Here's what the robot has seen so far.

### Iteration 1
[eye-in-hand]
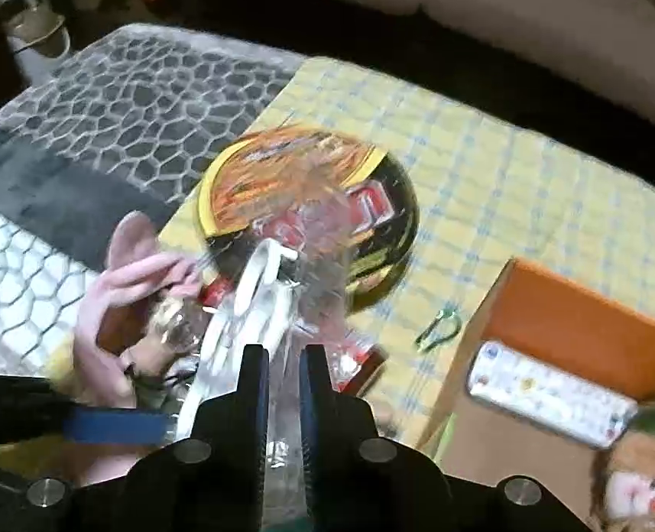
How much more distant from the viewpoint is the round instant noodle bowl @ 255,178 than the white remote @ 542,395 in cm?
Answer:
The offset in depth of the round instant noodle bowl @ 255,178 relative to the white remote @ 542,395 is 5.4 cm.
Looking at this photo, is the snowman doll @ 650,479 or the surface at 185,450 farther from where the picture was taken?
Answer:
Out of the snowman doll @ 650,479 and the surface at 185,450, the one further from the camera is the snowman doll @ 650,479.
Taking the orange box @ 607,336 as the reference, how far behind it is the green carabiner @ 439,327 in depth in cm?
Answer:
Relative to the orange box @ 607,336, the green carabiner @ 439,327 is further back by 7.1 cm.

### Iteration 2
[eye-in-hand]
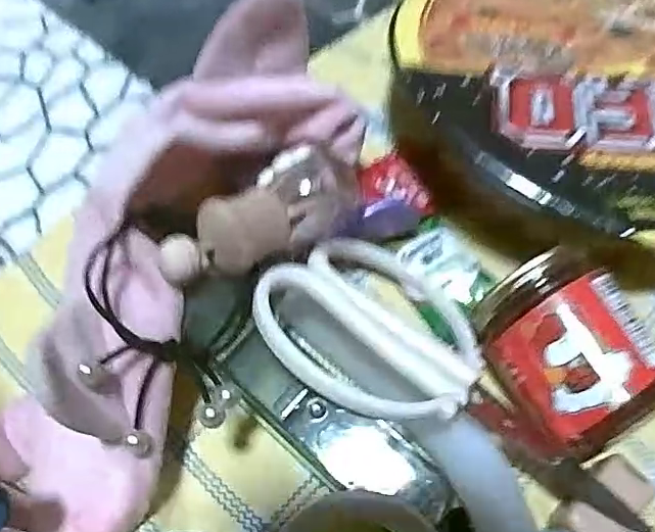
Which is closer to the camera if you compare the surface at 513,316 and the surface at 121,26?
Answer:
Looking at the surface at 513,316 and the surface at 121,26, the camera sits closer to the surface at 513,316.
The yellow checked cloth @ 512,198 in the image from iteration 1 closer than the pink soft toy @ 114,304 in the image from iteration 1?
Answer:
no
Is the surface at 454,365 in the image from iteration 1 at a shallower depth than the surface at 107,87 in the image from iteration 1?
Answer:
yes
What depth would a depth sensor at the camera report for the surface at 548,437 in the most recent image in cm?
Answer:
The surface at 548,437 in the most recent image sits 18.3 cm from the camera.
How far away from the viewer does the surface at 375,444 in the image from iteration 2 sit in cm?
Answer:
The depth of the surface at 375,444 in the image from iteration 2 is 16.8 cm.
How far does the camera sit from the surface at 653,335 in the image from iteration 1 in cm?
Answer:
The distance from the camera to the surface at 653,335 in the image from iteration 1 is 26.4 cm.
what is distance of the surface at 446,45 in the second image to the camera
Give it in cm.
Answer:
The distance from the camera to the surface at 446,45 in the second image is 22.9 cm.
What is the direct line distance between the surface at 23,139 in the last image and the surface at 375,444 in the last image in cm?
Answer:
Straight-line distance, the surface at 23,139 in the last image to the surface at 375,444 in the last image: 22.3 cm.
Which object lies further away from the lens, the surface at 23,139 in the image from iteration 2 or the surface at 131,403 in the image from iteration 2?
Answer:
When the surface at 23,139 in the image from iteration 2 and the surface at 131,403 in the image from iteration 2 are compared by camera distance, the farther is the surface at 23,139 in the image from iteration 2.
